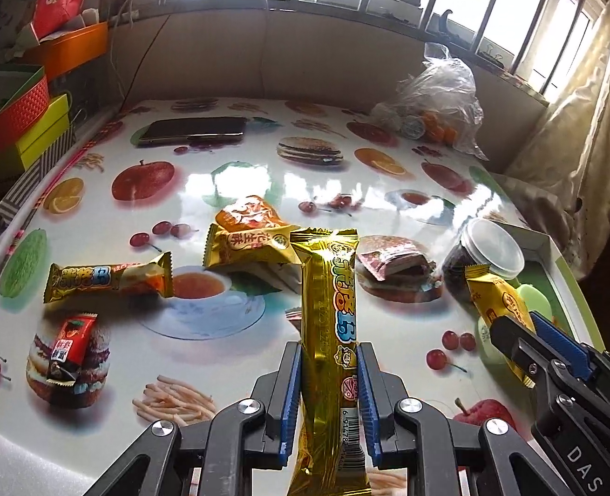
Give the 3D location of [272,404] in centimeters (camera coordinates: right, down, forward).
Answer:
(-1.1, 4.7, 7.7)

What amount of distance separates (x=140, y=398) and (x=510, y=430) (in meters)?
0.205

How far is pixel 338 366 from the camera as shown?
0.339 feet

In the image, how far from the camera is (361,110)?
56.5cm

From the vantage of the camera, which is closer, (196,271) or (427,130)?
(196,271)

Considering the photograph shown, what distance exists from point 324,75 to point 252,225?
449 mm

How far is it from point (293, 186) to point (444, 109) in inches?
13.68

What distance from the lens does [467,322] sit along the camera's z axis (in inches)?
9.14

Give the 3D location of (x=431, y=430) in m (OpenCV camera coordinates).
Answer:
(0.033, 0.048, 0.060)

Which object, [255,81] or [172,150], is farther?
[255,81]

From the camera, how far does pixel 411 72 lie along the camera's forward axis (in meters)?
0.525

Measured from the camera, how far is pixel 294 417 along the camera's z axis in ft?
0.263

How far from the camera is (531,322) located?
0.405 ft

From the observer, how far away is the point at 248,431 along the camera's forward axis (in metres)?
0.068

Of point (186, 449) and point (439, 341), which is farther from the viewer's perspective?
point (439, 341)

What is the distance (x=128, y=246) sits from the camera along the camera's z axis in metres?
0.236

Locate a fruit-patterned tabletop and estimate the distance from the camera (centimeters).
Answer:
[244, 189], 31.0 centimeters

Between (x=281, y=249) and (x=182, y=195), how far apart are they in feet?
0.469

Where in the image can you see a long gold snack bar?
(328, 338)
